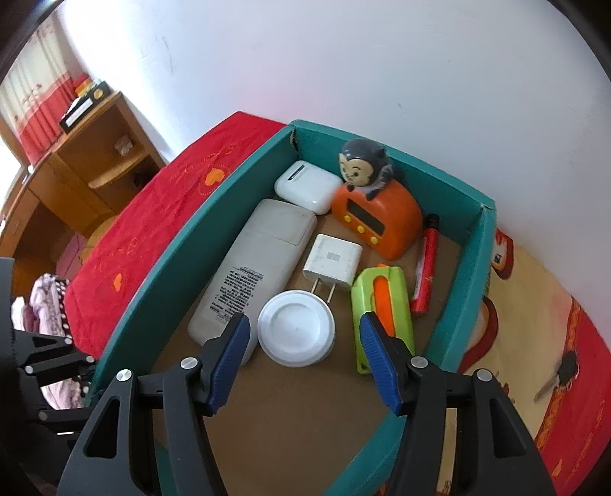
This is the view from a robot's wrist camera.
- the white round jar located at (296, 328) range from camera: 11.9 cm.
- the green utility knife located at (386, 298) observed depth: 14.9 cm.
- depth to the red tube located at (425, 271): 15.1 cm.
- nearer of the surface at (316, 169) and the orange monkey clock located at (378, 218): The orange monkey clock located at (378, 218).
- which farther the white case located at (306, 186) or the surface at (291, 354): The white case located at (306, 186).
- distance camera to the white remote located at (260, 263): 17.0 cm.
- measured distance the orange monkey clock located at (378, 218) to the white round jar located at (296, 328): 8.9 cm.
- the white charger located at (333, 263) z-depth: 16.0 cm.
